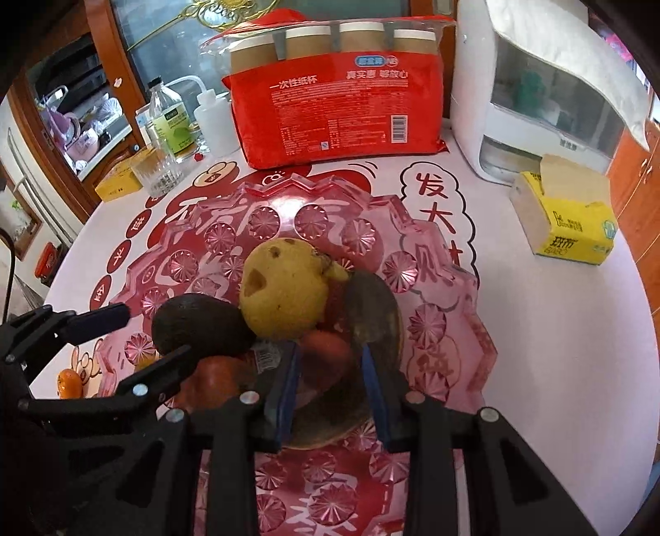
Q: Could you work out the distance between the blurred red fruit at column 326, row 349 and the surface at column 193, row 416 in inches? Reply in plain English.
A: That's roughly 4.1 in.
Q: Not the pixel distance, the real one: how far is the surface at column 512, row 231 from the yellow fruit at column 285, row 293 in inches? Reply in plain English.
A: 10.2 in
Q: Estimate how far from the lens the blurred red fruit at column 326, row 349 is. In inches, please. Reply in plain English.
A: Close to 6.4 in.
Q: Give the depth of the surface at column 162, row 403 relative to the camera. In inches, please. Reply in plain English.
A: I'd say 3.3 in.
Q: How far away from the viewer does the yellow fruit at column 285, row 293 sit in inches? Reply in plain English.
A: Roughly 6.0 in from the viewpoint.
